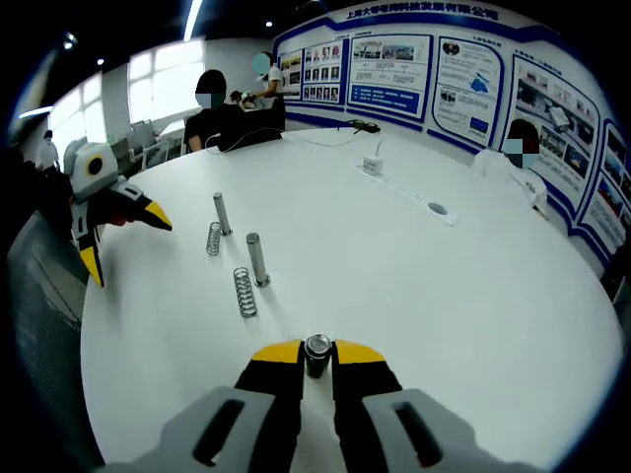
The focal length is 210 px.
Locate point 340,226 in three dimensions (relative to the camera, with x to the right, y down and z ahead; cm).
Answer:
(2.9, -2.4, 27.9)

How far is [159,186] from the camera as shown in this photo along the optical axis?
38.1 cm

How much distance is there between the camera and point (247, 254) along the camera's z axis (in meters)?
0.229

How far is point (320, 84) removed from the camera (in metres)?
2.564

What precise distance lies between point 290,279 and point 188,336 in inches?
4.56

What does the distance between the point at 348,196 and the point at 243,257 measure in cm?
20.6

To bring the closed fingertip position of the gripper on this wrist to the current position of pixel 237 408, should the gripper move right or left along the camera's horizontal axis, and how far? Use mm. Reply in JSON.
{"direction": "left", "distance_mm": 29}

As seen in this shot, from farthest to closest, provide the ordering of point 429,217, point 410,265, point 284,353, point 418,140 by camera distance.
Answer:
point 418,140
point 429,217
point 410,265
point 284,353

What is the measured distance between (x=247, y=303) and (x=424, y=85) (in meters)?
2.350

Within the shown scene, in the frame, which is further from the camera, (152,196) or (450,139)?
(450,139)

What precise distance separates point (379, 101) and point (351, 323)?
2615mm

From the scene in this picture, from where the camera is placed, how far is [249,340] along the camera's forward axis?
15.3cm

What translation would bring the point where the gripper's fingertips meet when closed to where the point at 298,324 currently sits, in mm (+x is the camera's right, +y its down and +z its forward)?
(-22, 7, 43)

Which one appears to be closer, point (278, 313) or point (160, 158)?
point (278, 313)

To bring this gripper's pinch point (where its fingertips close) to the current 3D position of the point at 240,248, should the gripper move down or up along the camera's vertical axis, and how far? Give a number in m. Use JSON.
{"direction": "up", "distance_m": 0.056}

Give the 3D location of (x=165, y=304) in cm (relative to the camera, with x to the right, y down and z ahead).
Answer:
(-15.9, 6.2, 16.6)

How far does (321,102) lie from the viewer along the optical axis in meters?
2.750

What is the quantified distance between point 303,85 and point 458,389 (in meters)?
4.057

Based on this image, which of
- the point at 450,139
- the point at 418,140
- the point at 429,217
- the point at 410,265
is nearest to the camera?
the point at 410,265

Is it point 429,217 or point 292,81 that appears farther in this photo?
point 292,81

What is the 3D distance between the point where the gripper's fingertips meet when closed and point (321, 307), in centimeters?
5.7

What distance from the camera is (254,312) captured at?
17.1cm

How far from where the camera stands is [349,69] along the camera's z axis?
79.41 inches

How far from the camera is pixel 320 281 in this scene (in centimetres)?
20.6

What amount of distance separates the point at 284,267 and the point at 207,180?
1.021ft

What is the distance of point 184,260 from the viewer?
21.5 cm

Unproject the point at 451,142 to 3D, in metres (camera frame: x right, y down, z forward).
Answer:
(1.277, -0.984, 1.536)
